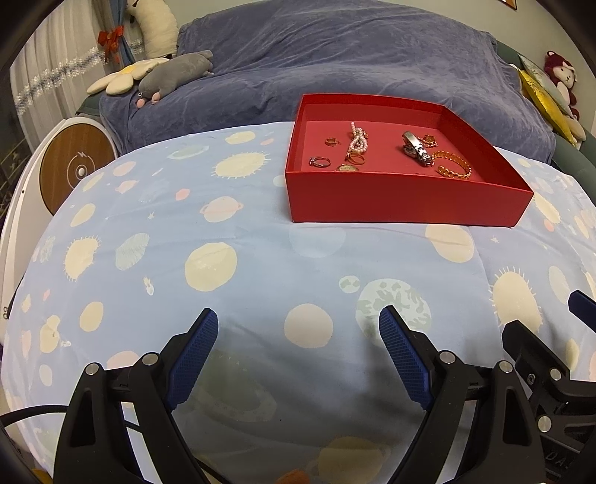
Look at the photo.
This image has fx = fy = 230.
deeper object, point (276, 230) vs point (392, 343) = point (276, 230)
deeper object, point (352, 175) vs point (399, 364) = point (352, 175)
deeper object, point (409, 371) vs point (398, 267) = point (398, 267)
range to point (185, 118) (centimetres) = 72.7
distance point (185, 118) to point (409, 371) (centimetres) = 99.9
